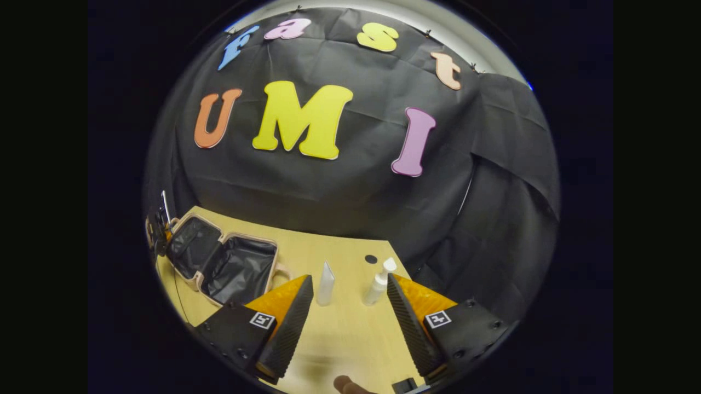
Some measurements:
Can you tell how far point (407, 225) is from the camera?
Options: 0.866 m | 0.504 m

0.866 m

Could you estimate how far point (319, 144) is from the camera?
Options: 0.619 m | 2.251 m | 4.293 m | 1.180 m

0.619 m

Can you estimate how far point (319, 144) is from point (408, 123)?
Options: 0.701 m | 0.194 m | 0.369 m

0.369 m

